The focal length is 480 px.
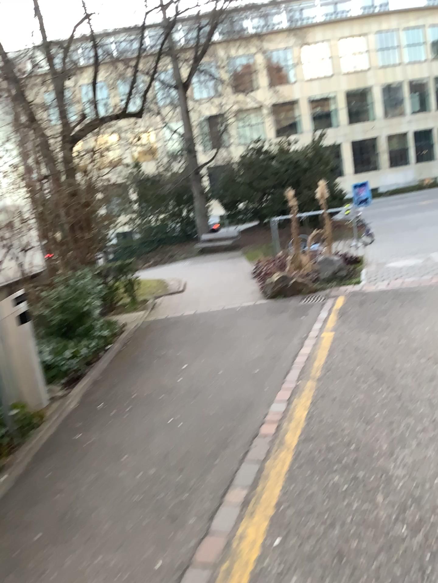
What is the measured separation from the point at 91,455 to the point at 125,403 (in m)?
0.95

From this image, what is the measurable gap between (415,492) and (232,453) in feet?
3.73

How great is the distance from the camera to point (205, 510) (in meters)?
2.53

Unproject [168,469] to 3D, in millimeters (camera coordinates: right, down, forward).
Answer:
(-305, 1143, 2998)

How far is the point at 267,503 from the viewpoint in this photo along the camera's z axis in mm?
2492

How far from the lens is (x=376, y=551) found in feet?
6.62

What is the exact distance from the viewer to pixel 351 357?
4.47 m

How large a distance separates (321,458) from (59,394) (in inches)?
103

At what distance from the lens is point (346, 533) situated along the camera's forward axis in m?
2.16

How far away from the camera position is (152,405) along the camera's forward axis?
4.11 meters

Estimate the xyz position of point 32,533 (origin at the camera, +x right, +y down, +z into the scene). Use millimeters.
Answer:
(-973, 1298, 2529)

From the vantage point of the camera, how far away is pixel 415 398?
341 centimetres

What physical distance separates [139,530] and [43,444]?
4.88 feet

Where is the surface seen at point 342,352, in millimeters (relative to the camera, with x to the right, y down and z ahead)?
(1195, 654, 4652)

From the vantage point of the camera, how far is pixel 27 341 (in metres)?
4.19

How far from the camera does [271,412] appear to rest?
11.8 ft
